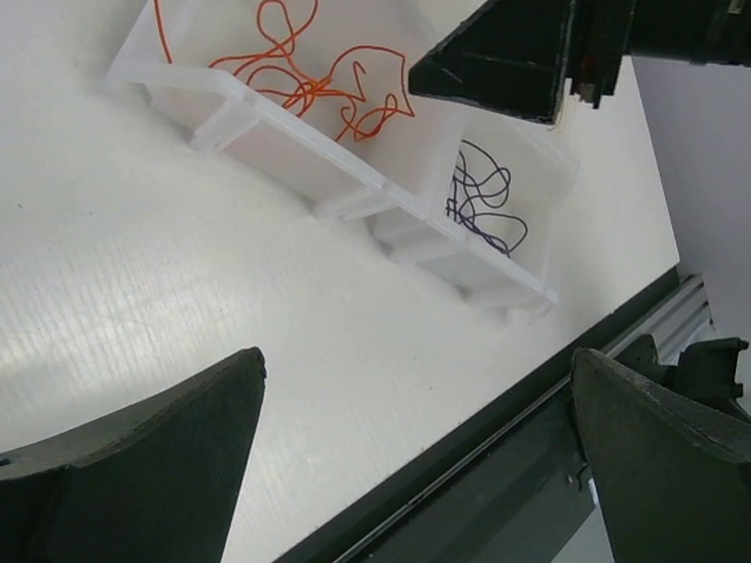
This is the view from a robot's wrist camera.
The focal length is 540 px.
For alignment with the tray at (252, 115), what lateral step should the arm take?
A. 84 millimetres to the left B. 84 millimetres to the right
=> A
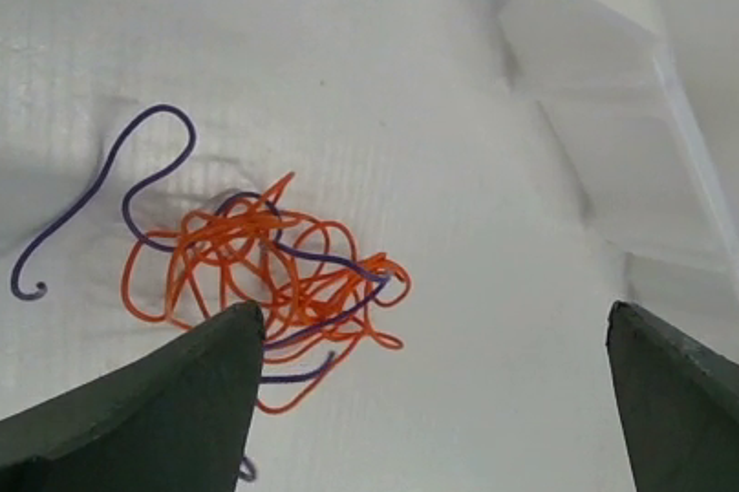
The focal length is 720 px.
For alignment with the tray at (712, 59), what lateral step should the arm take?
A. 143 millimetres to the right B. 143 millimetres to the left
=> A
